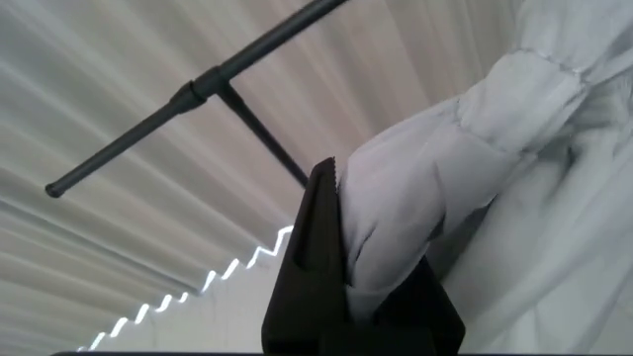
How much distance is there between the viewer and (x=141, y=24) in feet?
2.95

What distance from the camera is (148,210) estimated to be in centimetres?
136.3

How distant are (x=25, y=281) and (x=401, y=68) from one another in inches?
75.52

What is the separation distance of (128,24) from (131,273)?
1231 mm

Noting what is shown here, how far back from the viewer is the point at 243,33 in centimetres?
97.2

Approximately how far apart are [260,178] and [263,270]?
0.55m

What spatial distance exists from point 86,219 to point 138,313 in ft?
2.77

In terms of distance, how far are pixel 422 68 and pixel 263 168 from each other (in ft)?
2.39

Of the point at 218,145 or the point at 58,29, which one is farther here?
the point at 218,145

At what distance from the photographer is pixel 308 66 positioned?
108.9 cm

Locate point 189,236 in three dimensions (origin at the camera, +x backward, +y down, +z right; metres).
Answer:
(-1.520, 0.275, -0.587)

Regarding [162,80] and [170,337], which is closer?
[162,80]

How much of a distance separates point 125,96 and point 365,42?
0.80m

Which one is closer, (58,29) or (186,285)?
(58,29)

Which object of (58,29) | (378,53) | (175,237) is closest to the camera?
(58,29)

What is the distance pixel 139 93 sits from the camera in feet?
3.37

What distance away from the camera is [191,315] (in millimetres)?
1718

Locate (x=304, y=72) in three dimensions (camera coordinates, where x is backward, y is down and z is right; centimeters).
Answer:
(-110.0, -36.5, -3.1)

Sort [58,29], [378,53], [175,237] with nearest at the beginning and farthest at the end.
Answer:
[58,29] < [378,53] < [175,237]

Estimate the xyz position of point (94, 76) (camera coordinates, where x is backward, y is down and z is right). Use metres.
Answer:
(-0.966, -0.311, -0.664)

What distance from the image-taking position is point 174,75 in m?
1.01

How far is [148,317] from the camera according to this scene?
6.168ft

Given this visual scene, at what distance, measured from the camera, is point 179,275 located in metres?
1.71
